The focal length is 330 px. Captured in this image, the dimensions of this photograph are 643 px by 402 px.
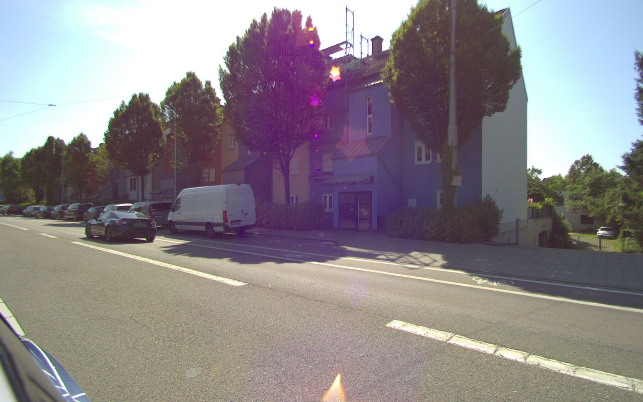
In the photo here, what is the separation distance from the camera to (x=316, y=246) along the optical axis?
1354 centimetres

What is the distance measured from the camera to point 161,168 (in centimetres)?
3956

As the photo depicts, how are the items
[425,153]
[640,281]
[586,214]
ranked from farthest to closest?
[586,214] → [425,153] → [640,281]

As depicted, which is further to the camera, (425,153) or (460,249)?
(425,153)

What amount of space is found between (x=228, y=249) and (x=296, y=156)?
13.0 m

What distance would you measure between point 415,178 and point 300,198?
29.1ft

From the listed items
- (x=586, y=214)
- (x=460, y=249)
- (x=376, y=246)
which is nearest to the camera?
(x=460, y=249)

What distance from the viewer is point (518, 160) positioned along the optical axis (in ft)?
70.8

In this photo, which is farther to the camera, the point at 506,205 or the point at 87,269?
the point at 506,205

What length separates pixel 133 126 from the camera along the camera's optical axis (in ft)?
109

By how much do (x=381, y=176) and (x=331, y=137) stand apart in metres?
6.44

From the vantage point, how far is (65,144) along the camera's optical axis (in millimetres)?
54689

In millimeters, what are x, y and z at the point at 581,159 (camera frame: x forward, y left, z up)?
(77950, -61826, 9158)

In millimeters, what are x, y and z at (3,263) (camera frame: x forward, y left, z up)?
(8529, 8000, -1572)

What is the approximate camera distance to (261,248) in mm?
13315

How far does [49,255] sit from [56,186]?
55.5 meters

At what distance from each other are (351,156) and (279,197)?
9117 millimetres

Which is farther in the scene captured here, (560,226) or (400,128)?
(560,226)

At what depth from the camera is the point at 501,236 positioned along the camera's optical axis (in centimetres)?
1558

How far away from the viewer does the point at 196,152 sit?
27.4 m

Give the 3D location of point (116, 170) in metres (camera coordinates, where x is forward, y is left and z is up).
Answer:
(39.53, 23.63, 3.38)

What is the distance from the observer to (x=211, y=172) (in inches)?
1269

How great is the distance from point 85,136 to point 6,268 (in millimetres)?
48438
